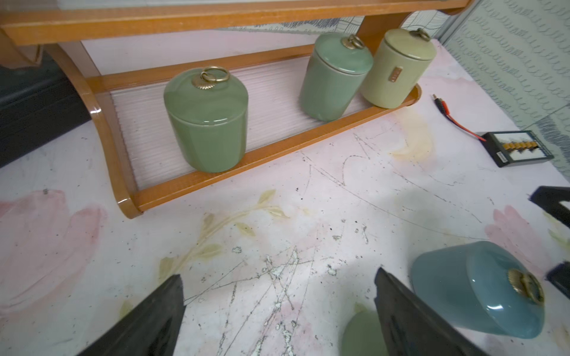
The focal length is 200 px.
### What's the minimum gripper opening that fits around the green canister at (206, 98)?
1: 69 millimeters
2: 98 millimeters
1

